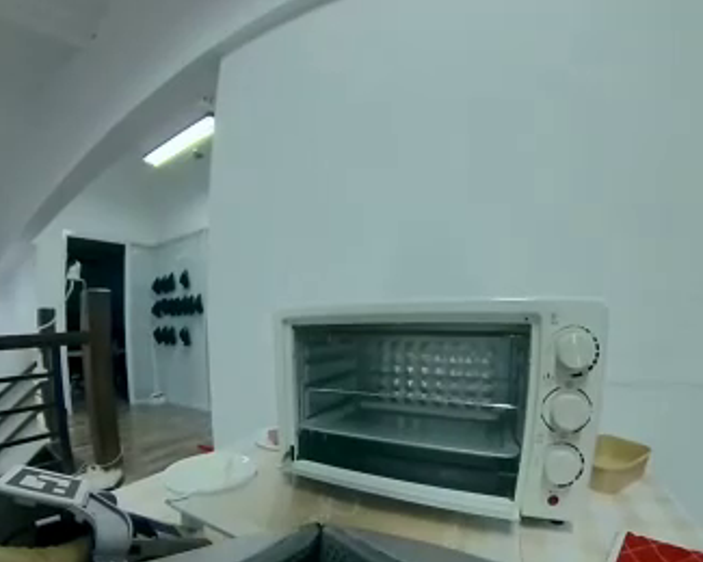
dist pixel (552, 241) to the oven at (440, 405)? In feet, please. Just the number.

1.4

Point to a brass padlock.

Not in this picture.

